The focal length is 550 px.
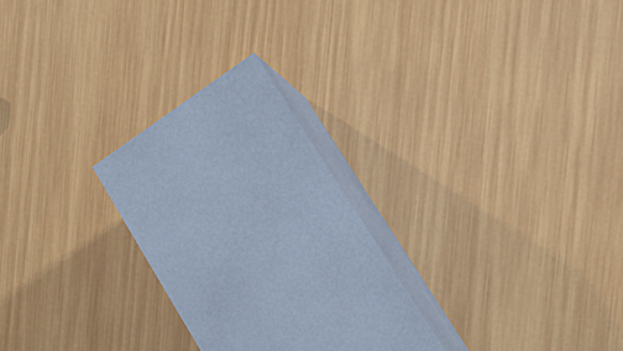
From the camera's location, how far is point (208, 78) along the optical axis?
0.811 ft

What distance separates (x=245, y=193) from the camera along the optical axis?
6.03 inches

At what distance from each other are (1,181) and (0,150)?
0.015 meters

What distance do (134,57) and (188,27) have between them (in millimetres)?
29

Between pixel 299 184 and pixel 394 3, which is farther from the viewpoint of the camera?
pixel 394 3

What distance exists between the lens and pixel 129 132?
0.829 feet

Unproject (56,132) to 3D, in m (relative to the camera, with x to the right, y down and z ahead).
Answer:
(-0.121, -0.020, 0.258)

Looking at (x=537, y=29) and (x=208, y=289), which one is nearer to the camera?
(x=208, y=289)

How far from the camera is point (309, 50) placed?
0.788ft

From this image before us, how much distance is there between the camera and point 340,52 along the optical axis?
23.8cm

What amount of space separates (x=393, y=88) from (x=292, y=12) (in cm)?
5.5

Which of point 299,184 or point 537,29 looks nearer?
point 299,184

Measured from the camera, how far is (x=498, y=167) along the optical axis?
0.749 ft

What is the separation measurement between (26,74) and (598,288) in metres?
0.269

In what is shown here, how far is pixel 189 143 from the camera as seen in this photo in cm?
15.6

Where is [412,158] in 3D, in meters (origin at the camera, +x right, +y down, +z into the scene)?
(0.042, -0.007, 0.233)

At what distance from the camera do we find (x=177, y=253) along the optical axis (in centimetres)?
15.6
